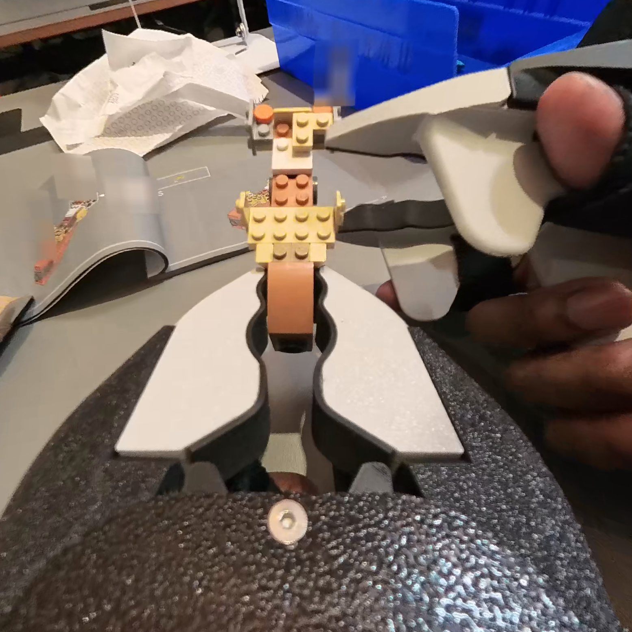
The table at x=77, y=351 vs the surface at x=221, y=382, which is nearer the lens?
surface at x=221, y=382
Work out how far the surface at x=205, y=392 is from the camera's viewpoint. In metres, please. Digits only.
0.073
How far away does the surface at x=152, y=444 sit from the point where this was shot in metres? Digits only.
0.063
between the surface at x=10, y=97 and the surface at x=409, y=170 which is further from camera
surface at x=10, y=97
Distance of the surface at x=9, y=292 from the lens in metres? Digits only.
0.220
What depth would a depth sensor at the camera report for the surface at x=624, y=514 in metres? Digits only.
0.150
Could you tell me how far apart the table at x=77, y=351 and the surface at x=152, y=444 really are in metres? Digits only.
0.177
